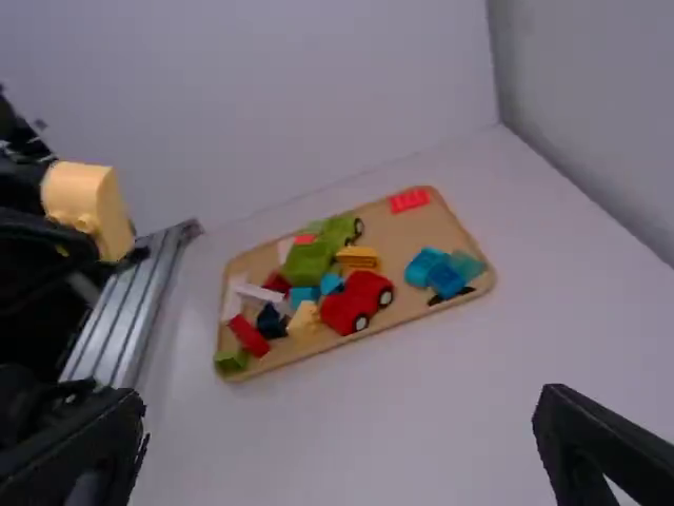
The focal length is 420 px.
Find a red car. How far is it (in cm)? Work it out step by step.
Position in the image: (357, 302)
Endpoints: (331, 327), (381, 276)
Size in the image = √((381 − 331)² + (327 − 276)²) = 71 px
Real size ≈ 9.2 cm
Depth = focal length × real size / size in the image = 420 × 9.2 / 71 = 54.4 cm
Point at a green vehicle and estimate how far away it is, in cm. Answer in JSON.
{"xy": [316, 253], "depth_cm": 60.5}
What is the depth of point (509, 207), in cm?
60.0
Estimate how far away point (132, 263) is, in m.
0.78
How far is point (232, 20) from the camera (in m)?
0.64
